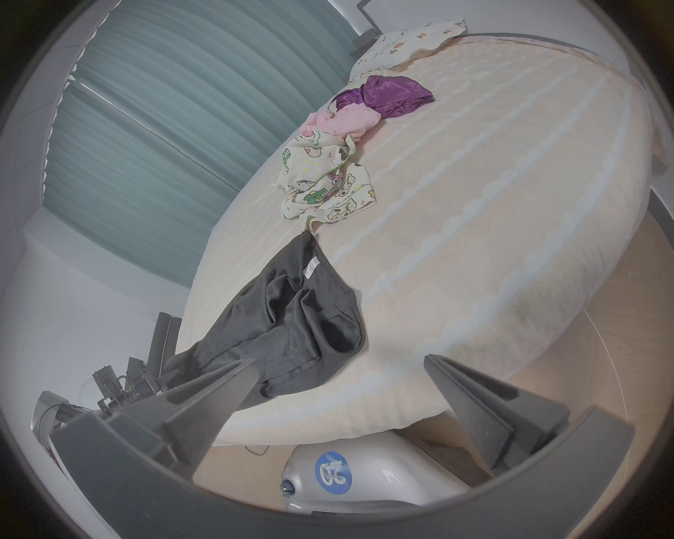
Guess how far the surface at x=183, y=159 is from the lens.

112.7 centimeters

Could you tell me how far apart the surface at x=183, y=159 and the surface at x=460, y=317 really are?

200.2 centimeters

Okay, how far behind the surface at x=460, y=317 does the surface at x=285, y=401 sit?

6.6 centimeters

